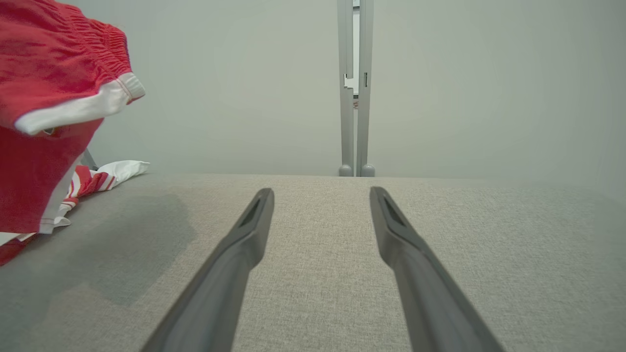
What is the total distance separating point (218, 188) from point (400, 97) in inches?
19.71

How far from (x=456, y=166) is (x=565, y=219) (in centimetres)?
41.2

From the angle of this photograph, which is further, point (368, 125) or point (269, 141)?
point (269, 141)

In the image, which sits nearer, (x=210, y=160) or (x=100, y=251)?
(x=100, y=251)

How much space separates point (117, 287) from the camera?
23.8 centimetres

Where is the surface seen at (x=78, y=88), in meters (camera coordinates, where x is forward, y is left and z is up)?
(0.189, 0.192, 0.071)

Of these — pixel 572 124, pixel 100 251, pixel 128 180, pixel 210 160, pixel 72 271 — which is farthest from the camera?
pixel 210 160

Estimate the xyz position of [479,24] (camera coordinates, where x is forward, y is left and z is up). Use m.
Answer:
(0.521, -0.373, 0.336)

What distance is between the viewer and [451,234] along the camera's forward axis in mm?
272

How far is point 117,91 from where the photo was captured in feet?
0.66

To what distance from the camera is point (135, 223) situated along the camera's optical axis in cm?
33.0

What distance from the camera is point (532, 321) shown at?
0.600 feet

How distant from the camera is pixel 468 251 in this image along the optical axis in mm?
250

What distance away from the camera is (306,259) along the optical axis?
0.25m

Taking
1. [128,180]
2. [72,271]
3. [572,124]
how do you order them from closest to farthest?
1. [72,271]
2. [128,180]
3. [572,124]

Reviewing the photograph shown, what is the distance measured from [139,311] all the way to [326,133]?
58.7 cm

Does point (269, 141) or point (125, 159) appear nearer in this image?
point (269, 141)

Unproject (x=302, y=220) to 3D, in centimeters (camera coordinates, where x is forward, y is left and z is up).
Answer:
(31.1, 1.3, -5.9)

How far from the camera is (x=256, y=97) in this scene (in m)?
0.69

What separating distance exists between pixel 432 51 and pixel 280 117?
0.42m

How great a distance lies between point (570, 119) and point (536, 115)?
0.08 meters

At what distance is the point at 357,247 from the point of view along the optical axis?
0.865 ft

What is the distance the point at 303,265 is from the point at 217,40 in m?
0.64
